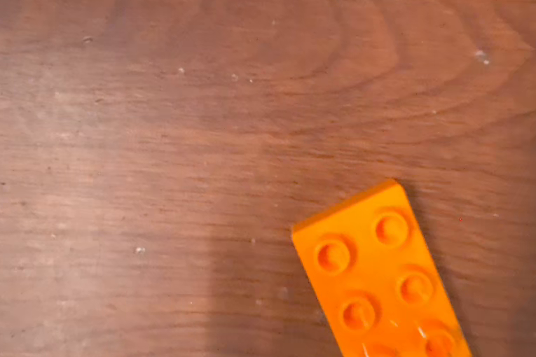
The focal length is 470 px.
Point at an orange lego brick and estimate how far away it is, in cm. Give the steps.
Position in the image: (363, 253)
Edges: (337, 341), (446, 293)
Span in pixels = sqrt((446 - 337)**2 + (341 - 293)**2) = 119 px
Actual span ~ 3.1 cm
Depth = focal length * actual span / span in pixels = 470 * 3.1 / 119 = 12.2 cm
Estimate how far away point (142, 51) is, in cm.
13.0
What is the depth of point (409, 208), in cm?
12.3
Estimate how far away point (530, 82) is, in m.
0.132
